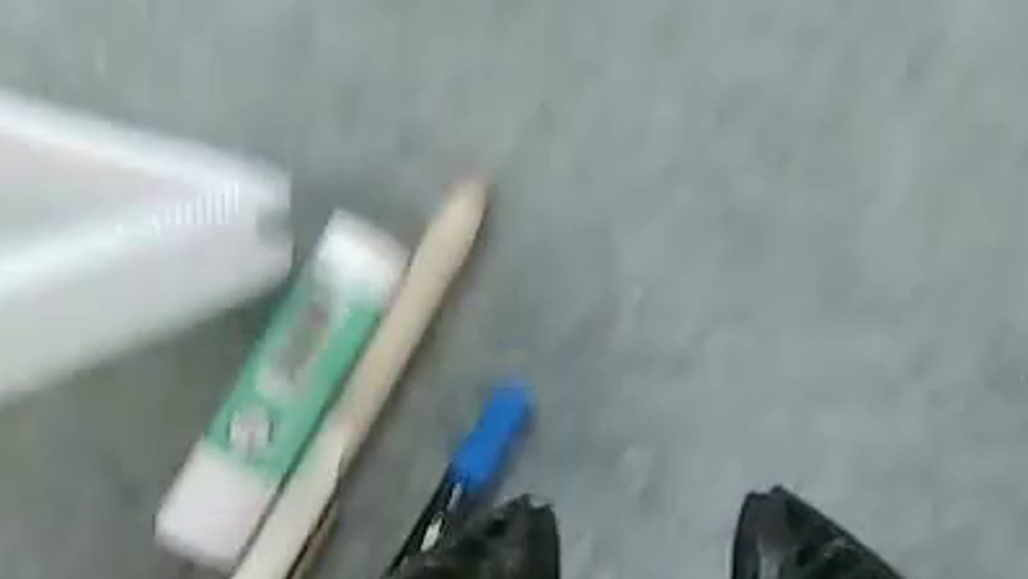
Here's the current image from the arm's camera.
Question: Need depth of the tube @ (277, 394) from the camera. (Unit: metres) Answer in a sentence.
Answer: The tube @ (277, 394) has a depth from the camera of 0.265 m.

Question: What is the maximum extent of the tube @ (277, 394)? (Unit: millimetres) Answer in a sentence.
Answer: At its longest, the tube @ (277, 394) measures roughly 84 mm.

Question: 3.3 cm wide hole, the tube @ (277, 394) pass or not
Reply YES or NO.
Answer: YES.

